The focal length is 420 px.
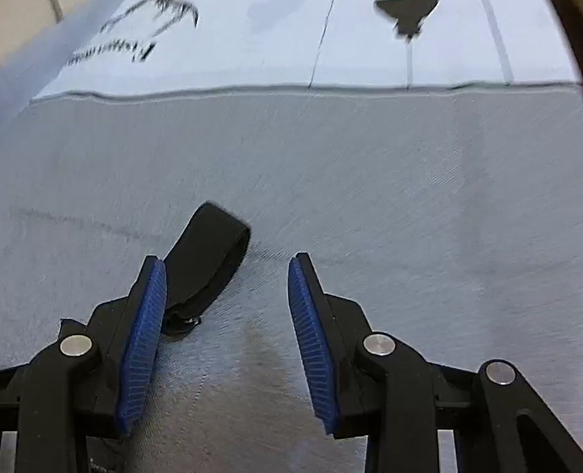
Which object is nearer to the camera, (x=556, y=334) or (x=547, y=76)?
(x=556, y=334)

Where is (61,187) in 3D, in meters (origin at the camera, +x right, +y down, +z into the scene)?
(-0.162, -0.031, 0.262)

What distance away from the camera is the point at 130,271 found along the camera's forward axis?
0.215m

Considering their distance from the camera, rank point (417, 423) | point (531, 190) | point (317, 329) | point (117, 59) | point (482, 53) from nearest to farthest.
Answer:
point (417, 423) → point (317, 329) → point (531, 190) → point (482, 53) → point (117, 59)

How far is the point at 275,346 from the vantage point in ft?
0.588

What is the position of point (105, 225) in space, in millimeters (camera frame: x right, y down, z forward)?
(-112, -5, 236)

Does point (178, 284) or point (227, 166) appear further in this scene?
point (227, 166)

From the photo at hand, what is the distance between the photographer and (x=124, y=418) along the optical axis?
70mm

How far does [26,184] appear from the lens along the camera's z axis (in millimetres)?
272

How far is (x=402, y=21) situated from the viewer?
10.98 inches

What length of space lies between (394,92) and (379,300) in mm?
135

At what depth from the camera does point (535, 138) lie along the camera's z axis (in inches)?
7.82

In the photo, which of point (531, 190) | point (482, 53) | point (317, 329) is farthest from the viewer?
point (482, 53)

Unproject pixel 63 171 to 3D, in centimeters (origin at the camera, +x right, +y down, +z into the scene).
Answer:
(-16.8, -4.4, 27.2)

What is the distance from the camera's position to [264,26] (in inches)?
12.52

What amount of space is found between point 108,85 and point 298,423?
12.28 inches

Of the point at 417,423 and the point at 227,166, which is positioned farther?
the point at 227,166

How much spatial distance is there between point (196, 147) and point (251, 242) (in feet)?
0.278

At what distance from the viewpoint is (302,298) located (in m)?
0.108

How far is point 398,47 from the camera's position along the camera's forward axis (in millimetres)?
266

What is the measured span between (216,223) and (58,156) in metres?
0.181

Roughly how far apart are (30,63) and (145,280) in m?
0.368

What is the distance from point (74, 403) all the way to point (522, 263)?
178 mm
